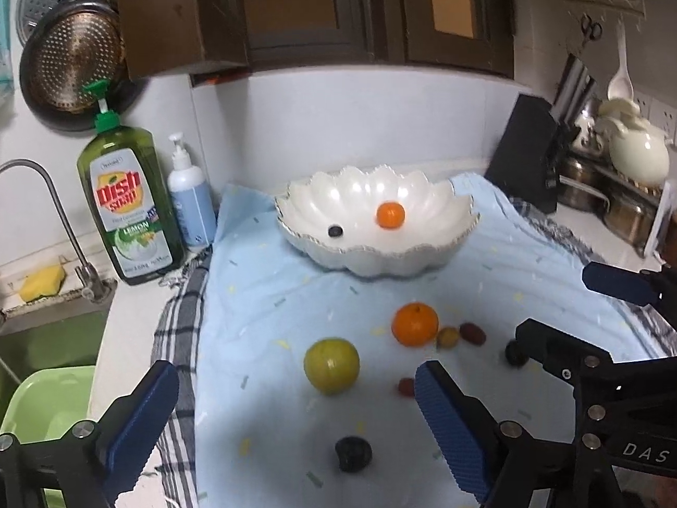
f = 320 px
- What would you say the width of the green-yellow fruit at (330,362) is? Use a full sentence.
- The span of the green-yellow fruit at (330,362) from edge to edge is 4.6 cm.
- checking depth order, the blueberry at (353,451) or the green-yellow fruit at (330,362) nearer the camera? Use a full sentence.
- Between the blueberry at (353,451) and the green-yellow fruit at (330,362), the lens is nearest to the blueberry.
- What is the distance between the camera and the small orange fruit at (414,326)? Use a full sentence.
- The small orange fruit at (414,326) lies at roughly 28.7 cm from the camera.
